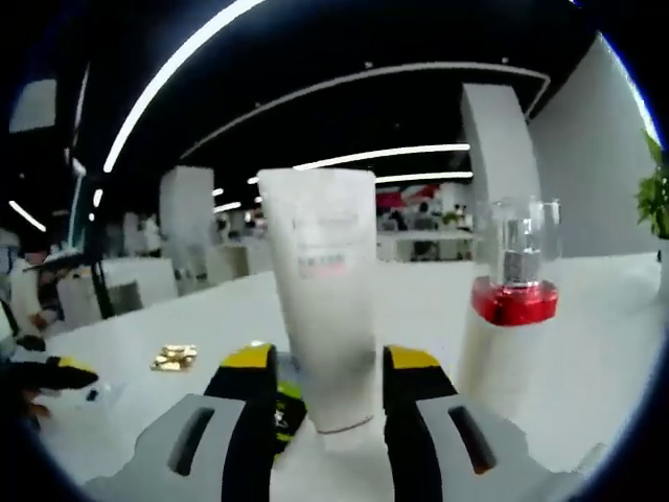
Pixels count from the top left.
Operator: Depth reading at the spot at x=483, y=175, in inches? Leave out the unit.
Robot: 76.7
Operator: what depth is the white tube seen at x=319, y=303 at
Measure in inches. Leave out the unit.
Robot: 3.8
Operator: What's the range from the camera to the red-collared bottle seen at x=512, y=314, in inches? Leave out the unit.
Robot: 2.4
Operator: Can you estimate how far the spot at x=282, y=258 is from the white tube seen at x=319, y=303, in inches? Leave out the unit.
Robot: 1.0
Operator: Say whether the spot at x=282, y=258 sits closer to the lens than the spot at x=503, y=154 does.
Robot: Yes
Operator: At what distance from the camera does the spot at x=324, y=188 appear, in inches? Leave out the unit.
Robot: 3.7
Operator: what's the gap in depth from the spot at x=323, y=419 to the spot at x=200, y=190
Measure in inches. Leave out the unit.
Robot: 146.0
Operator: the camera and the spot at x=209, y=403 less than 1.4 in apart?
Robot: No
